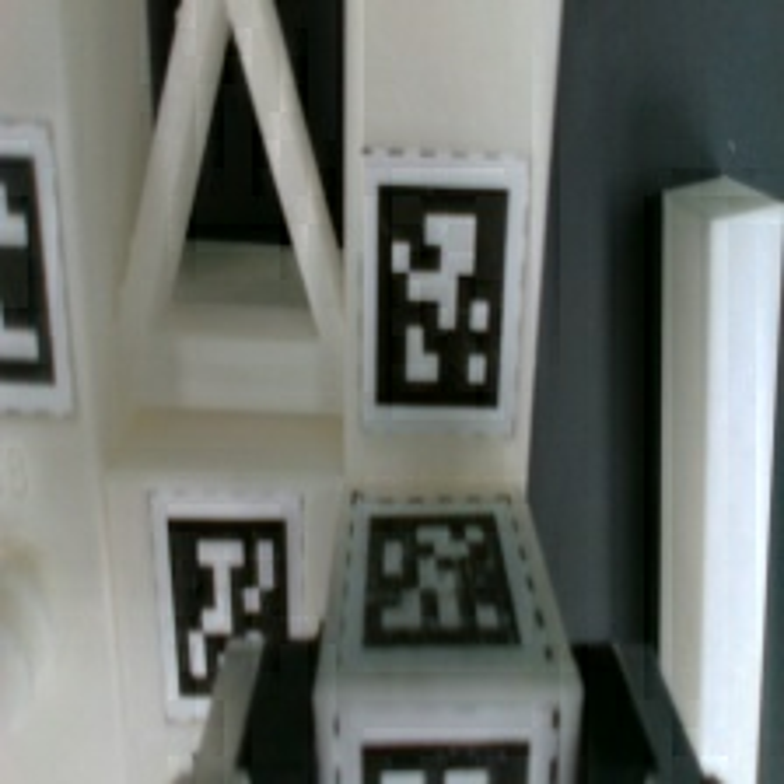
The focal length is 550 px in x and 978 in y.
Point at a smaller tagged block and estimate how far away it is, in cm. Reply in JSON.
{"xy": [229, 568], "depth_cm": 9.7}
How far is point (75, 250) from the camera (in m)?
0.088
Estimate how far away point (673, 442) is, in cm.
18.7
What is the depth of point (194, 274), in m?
0.114
